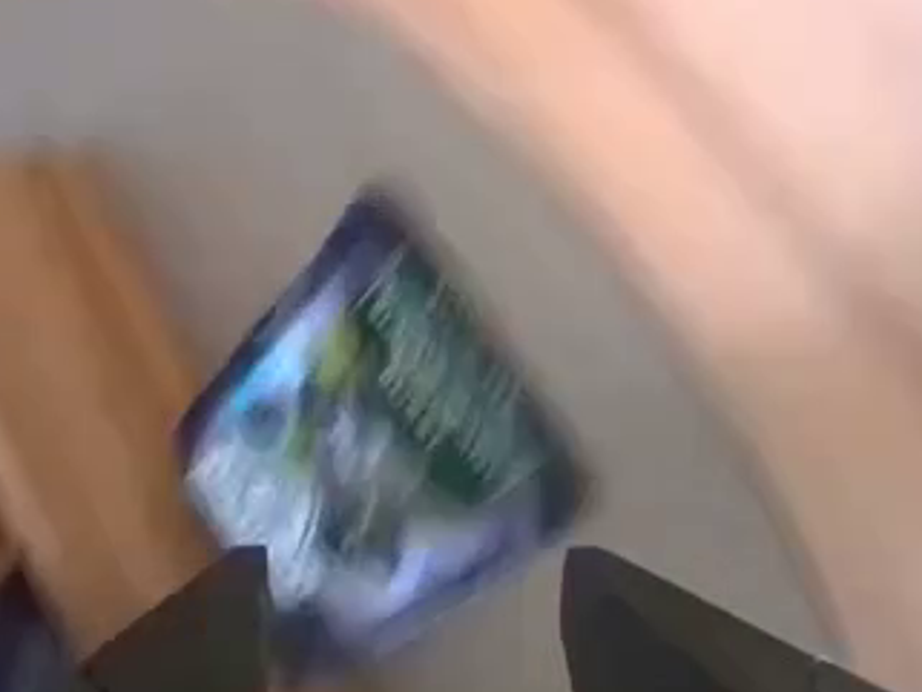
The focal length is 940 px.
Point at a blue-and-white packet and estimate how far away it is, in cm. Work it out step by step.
Location: (389, 437)
Endpoints: (271, 308), (458, 598)
Size in pixels = √((458 − 271)² + (598 − 308)²) = 345 px
Real size ≈ 6.2 cm
Depth = focal length × real size ÷ size in pixels = 940 × 6.2 ÷ 345 = 16.9 cm
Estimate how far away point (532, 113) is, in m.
0.135
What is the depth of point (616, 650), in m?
0.090
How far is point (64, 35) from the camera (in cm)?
20.8
